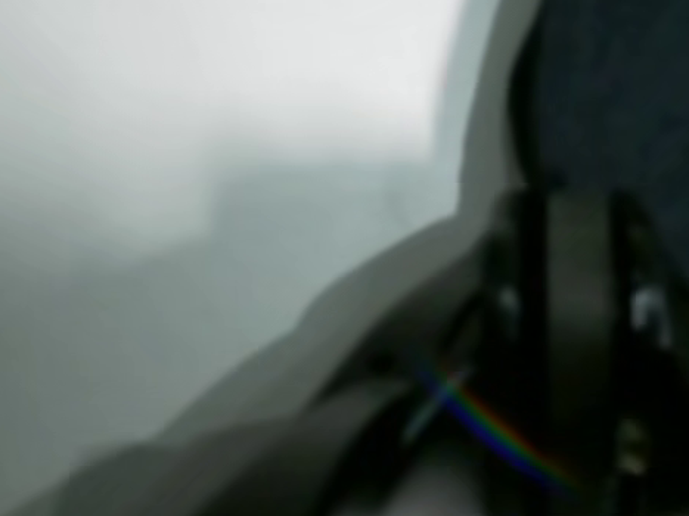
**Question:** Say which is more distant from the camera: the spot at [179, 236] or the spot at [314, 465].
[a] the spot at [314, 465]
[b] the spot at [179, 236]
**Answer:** [b]

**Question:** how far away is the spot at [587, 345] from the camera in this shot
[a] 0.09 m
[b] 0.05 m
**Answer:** [a]

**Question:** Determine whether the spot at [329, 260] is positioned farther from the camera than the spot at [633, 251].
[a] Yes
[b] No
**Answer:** [a]

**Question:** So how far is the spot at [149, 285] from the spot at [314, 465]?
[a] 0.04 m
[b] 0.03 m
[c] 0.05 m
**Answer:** [c]

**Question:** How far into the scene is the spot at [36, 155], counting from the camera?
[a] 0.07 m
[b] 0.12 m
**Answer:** [b]

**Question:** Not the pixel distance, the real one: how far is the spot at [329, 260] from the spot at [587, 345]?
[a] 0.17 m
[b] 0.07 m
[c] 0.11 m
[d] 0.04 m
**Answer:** [d]

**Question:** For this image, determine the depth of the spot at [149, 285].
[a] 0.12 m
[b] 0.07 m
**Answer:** [a]

